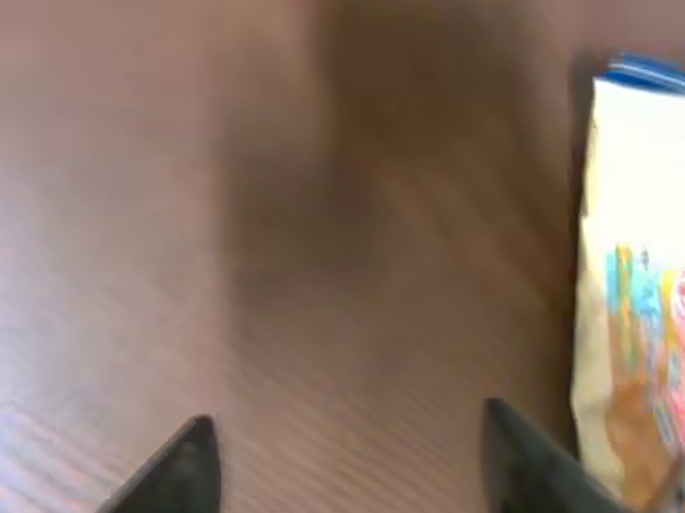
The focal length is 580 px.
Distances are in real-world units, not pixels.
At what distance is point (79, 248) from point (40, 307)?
0.069 feet

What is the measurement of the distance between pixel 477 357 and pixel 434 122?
9.7cm

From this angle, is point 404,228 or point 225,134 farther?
point 404,228

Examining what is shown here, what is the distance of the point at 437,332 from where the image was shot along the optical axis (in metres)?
0.23

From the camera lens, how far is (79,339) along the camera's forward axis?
180 mm

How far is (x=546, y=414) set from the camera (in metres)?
0.26

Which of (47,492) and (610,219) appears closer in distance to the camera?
(47,492)

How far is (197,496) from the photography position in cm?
8.0

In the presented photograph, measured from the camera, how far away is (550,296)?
9.91 inches

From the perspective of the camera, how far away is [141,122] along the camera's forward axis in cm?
18.2

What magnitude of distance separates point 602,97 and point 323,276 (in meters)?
0.13

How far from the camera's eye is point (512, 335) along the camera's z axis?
24.5 cm

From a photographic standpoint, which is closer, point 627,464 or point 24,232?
point 24,232

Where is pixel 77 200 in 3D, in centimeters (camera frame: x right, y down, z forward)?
(-8.2, -1.7, 17.7)

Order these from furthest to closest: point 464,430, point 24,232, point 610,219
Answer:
point 464,430 → point 610,219 → point 24,232

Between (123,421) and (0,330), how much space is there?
4.7 cm

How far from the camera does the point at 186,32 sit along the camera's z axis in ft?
0.61

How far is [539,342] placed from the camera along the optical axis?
25.1 cm

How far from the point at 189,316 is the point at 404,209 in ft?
0.29

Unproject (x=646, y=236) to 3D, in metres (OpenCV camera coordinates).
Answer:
(0.112, -0.008, 0.214)

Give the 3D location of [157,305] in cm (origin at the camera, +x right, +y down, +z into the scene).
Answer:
(-6.0, 1.6, 18.8)

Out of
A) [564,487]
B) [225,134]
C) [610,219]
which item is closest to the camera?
[564,487]

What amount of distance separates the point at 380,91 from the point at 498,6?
0.07 metres
